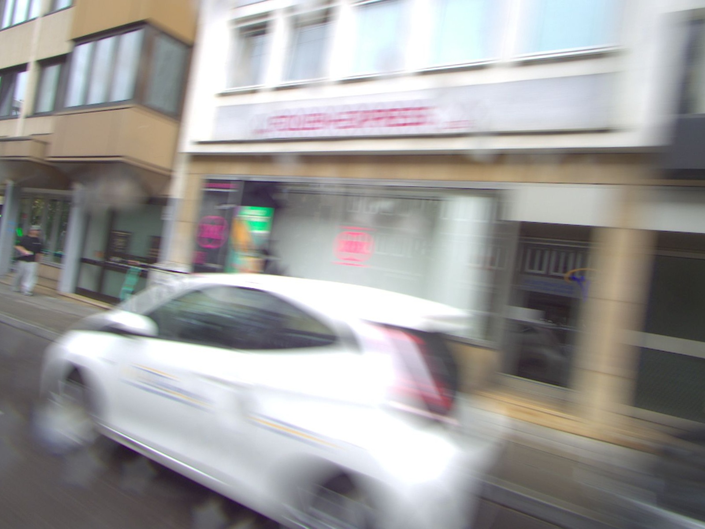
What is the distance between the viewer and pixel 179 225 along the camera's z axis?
28.0ft

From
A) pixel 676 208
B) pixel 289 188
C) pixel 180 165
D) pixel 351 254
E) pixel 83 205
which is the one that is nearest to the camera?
pixel 676 208

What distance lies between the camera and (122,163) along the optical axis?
8075mm

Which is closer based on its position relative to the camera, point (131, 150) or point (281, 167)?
point (281, 167)

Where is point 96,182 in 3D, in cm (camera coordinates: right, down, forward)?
(-571, -177, 946)

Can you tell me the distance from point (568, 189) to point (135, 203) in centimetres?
864

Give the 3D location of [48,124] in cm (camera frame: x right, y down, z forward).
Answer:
(-824, -367, 1146)

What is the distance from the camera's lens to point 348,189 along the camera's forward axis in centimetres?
730

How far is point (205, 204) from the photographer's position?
8.21 meters

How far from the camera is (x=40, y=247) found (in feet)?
34.4

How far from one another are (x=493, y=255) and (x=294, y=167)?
365 centimetres

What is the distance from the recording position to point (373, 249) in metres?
7.25

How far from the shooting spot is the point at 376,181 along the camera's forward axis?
6.62 metres

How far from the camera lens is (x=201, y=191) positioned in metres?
8.28

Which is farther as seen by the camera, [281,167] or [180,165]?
[180,165]

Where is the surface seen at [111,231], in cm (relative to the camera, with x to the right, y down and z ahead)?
(-565, -74, 993)

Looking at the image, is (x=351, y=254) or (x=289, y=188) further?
(x=289, y=188)

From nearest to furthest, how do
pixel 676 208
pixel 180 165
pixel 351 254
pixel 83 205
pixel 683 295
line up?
pixel 676 208, pixel 683 295, pixel 351 254, pixel 180 165, pixel 83 205

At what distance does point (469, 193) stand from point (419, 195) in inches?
41.4

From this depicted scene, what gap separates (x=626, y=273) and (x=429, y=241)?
2.61 meters

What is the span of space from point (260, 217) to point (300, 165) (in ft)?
3.80

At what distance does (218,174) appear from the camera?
8171 mm

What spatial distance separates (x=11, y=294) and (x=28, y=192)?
493 centimetres
